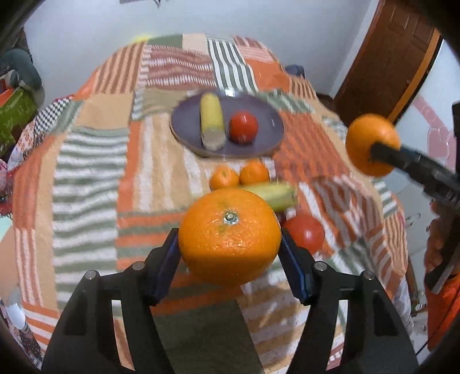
Question: width of the red tomato?
Answer: 4cm

Question: what depth is the long squash at
Answer: 18cm

Question: how far apart the long squash at x=273, y=194 and the red tomato at x=243, y=126
Answer: 12cm

